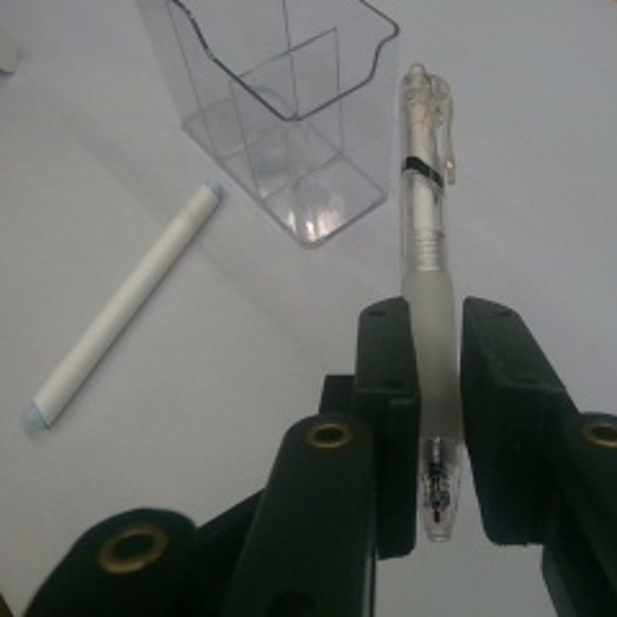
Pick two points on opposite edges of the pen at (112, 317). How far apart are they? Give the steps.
Physical size ≈ 14.7 cm
Opposite edges: (32, 425), (214, 182)
Size in the image = sqrt((214 - 32)^2 + (425 - 182)^2) = 304 px
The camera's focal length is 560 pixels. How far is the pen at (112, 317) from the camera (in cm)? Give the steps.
Depth = focal length * physical size / size in the image = 560 * 14.7 / 304 = 27.1 cm
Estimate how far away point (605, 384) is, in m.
0.262
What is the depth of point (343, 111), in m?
0.232
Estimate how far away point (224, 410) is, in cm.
25.0
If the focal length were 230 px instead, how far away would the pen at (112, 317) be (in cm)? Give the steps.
Depth = focal length * physical size / size in the image = 230 * 14.7 / 304 = 11.1 cm
